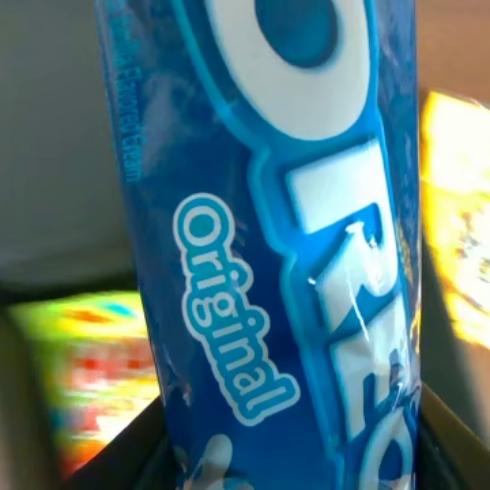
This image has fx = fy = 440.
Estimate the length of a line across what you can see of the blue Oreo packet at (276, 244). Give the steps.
Real size ~ 4.1 cm
Edge pixels: (132, 244), (418, 244)
Size in the image = 418 - 132 = 286 px
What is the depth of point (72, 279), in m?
0.229
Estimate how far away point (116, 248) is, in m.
0.239
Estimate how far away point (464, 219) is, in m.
0.285
